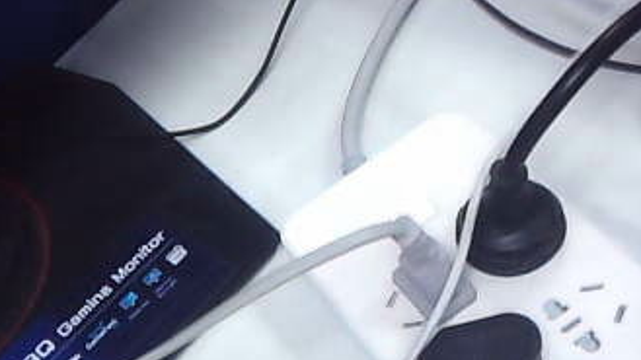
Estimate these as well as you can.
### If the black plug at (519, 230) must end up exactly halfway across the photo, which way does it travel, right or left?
left

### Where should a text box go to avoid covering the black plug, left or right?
left

